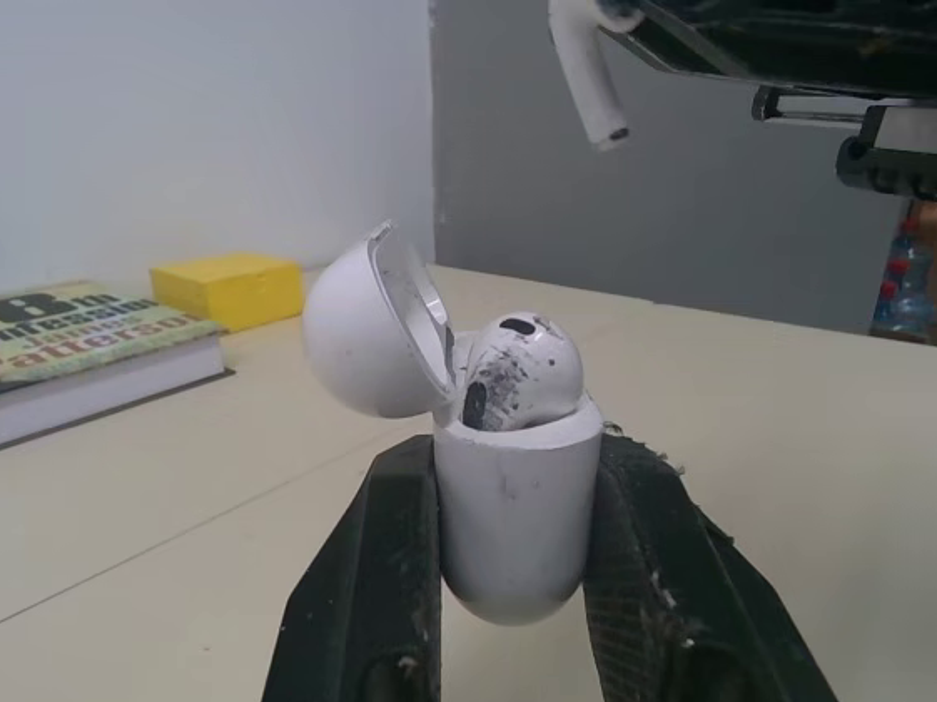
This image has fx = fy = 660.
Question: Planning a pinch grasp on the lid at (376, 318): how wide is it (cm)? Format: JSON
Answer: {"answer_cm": 1.7}

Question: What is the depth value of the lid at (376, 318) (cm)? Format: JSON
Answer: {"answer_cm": 6.6}

